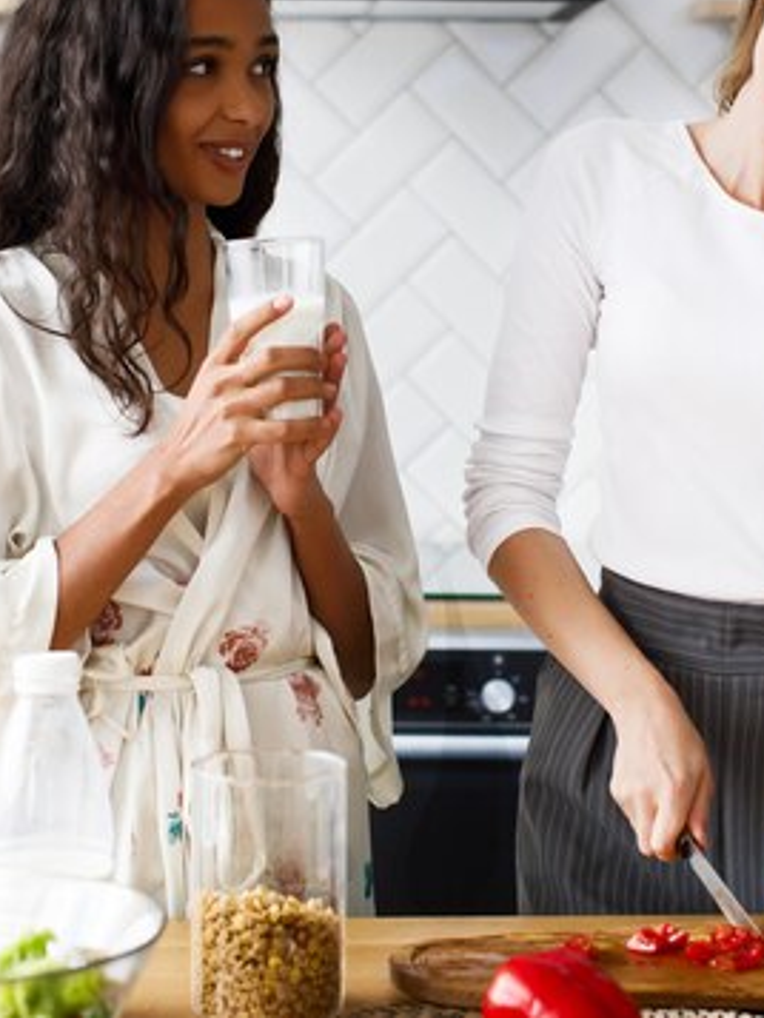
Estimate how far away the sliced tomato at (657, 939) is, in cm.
161.0
